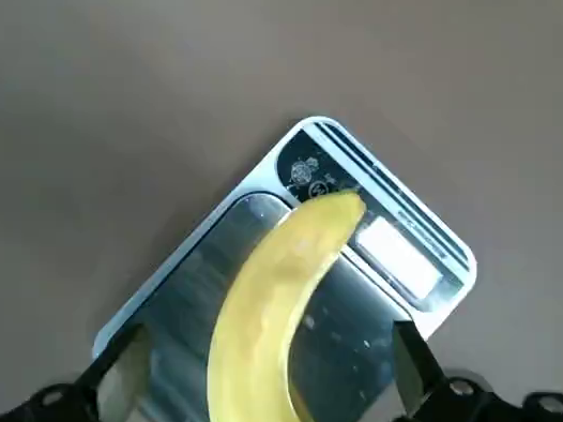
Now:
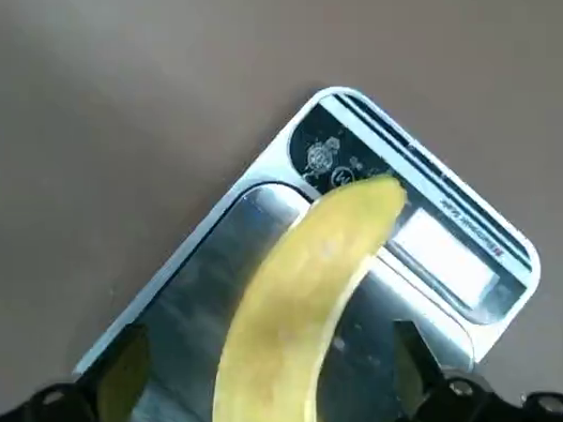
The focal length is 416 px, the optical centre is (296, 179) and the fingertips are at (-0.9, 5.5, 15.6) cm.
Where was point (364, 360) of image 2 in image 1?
[329, 335]
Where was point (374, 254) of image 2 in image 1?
[338, 251]
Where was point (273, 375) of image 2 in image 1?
[254, 341]
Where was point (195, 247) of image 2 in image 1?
[197, 242]
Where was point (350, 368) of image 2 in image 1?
[318, 342]
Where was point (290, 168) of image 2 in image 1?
[277, 181]
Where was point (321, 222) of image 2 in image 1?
[297, 225]
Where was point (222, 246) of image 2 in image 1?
[218, 242]
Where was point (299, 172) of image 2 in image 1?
[283, 184]
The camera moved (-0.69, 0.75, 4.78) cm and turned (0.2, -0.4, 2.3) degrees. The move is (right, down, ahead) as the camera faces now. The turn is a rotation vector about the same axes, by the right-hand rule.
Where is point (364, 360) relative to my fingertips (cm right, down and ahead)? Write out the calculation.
Same point in image 1: (329, 335)
Lens distortion: small
With the camera's turn undone = (329, 335) rotated by (-0.2, 0.4, -2.3) degrees = (338, 335)
Disparity in x = 338 - 364 = -26 px
Pixels from centre = 338 - 296 = 42 px
Depth = (focal length · move right - pixels from centre · move ahead) / disparity = (416 · (-0.69) - 42 · 4.78) / (-26) = (-287.04 - 200.76) / (-26) = -487.8 / (-26) = 18.8 cm
Right of the camera = (x - centre x) · depth / focal length = (364 - 296) · 18.8 / 416 = 3.1 cm
Down from the camera = (y - centre y) · depth / focal length = (360 - 179) · 18.8 / 416 = 8.2 cm
Offset = (right, down, depth) - fingertips = (3.1, 8.2, 18.8) - (-0.9, 5.5, 15.6) = (4.0, 2.7, 3.2) cm
Would the fingertips close on that exact spot? no
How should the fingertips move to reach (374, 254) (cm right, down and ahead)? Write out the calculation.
Same point in image 1: (338, 251)
Lens distortion: small
With the camera's turn undone = (338, 251) rotated by (-0.2, 0.4, -2.3) degrees = (344, 251)
Disparity in x = 344 - 374 = -30 px
Pixels from centre = 344 - 296 = 48 px
Depth = (focal length · move right - pixels from centre · move ahead) / disparity = (416 · (-0.69) - 48 · 4.78) / (-30) = (-287.04 - 229.44) / (-30) = -516.48 / (-30) = 17.2 cm
Right of the camera = (x - centre x) · depth / focal length = (374 - 296) · 17.2 / 416 = 3.2 cm
Down from the camera = (y - centre y) · depth / focal length = (254 - 179) · 17.2 / 416 = 3.1 cm
Offset = (right, down, depth) - fingertips = (3.2, 3.1, 17.2) - (-0.9, 5.5, 15.6) = (4.1, -2.4, 1.6) cm
Would the fingertips close on that exact spot? no
